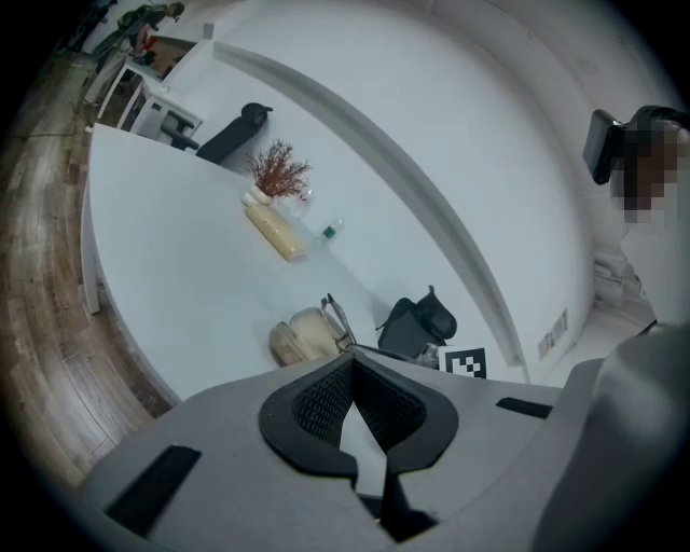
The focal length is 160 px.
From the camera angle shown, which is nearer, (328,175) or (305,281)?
(305,281)

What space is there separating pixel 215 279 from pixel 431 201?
3.710ft

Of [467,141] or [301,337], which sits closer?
[301,337]

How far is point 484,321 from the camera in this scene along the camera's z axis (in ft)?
3.595

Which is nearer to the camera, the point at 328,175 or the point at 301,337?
the point at 301,337

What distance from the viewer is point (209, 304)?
185mm

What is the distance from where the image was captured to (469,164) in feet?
2.389

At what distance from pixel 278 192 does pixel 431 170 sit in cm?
80.6

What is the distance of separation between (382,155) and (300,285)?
0.968 metres

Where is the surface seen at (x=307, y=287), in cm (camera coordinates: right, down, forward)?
(-11.7, 3.5, 46.8)

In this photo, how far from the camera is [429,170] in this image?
29.90 inches

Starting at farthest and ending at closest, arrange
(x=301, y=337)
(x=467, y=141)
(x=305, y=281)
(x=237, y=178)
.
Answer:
(x=467, y=141) → (x=237, y=178) → (x=305, y=281) → (x=301, y=337)

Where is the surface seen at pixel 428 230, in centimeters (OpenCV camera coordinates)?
(52.5, -29.6, 97.9)

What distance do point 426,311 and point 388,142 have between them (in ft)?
3.152

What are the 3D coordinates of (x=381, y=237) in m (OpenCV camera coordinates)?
(0.211, -0.240, 1.006)

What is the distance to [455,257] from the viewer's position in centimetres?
100.6

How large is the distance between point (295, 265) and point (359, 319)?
0.303 m

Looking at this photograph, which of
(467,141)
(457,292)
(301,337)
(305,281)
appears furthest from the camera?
(457,292)

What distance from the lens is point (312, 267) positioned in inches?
23.66

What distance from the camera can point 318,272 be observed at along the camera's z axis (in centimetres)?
62.1

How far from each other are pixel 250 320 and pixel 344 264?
84.8cm

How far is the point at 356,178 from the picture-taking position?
930 millimetres

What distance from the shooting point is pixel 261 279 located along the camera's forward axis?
321 mm
